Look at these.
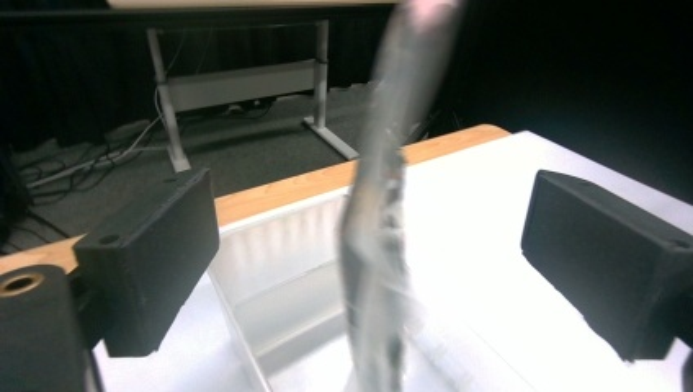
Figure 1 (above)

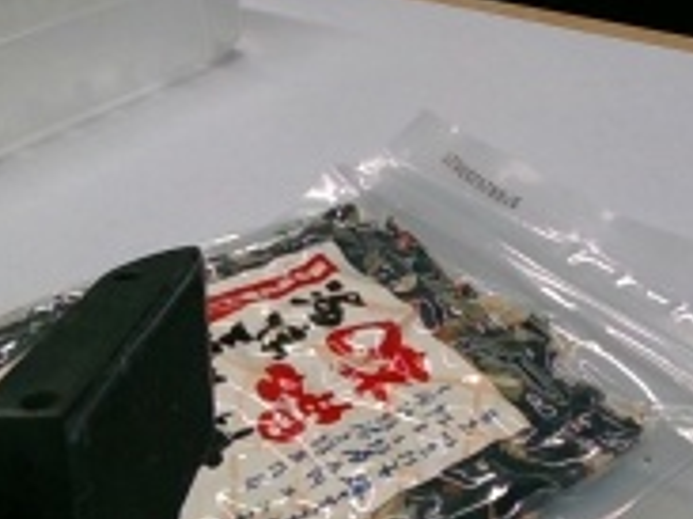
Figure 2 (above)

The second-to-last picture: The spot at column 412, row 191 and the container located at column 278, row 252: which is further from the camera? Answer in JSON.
{"result": "spot at column 412, row 191"}
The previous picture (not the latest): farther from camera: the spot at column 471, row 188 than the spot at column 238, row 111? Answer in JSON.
{"result": false}
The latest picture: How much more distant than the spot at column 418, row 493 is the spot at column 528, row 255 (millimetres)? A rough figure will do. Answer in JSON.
{"result_mm": 98}
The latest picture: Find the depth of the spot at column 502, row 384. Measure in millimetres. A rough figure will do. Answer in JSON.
{"result_mm": 206}
